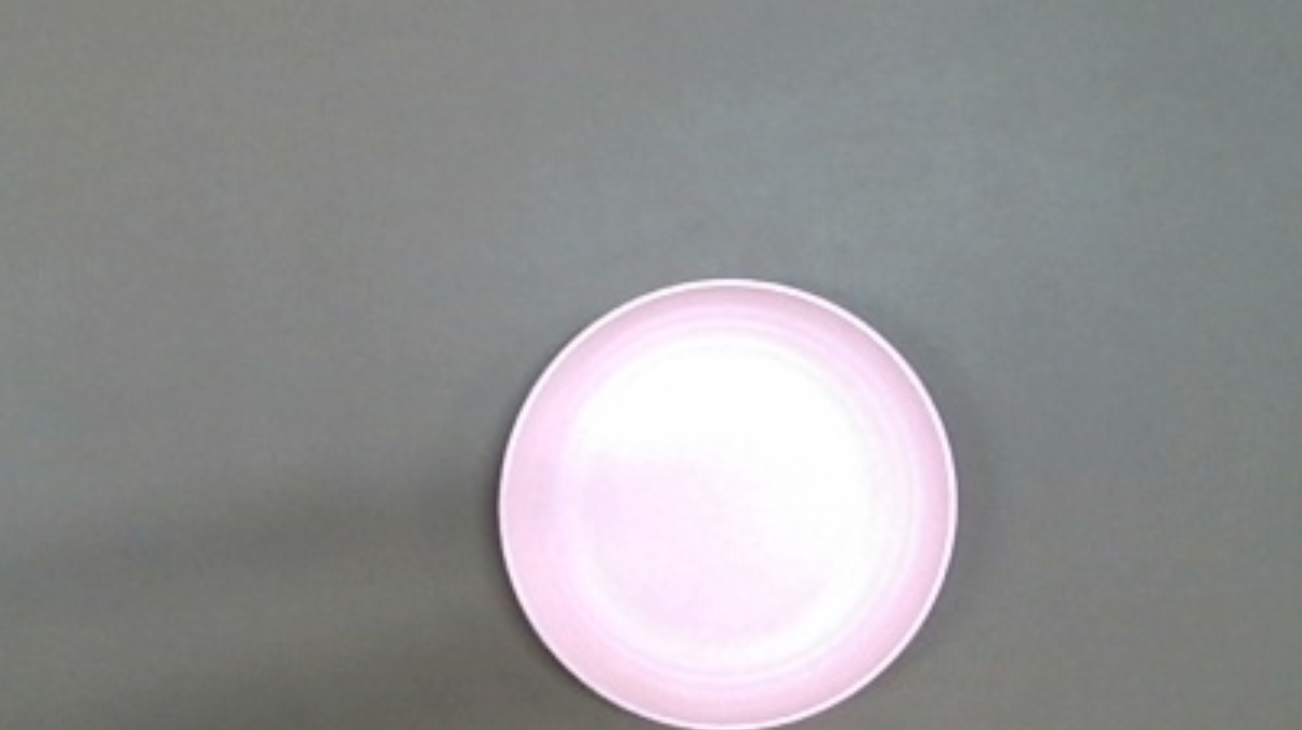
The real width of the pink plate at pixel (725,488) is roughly 19.8 cm.
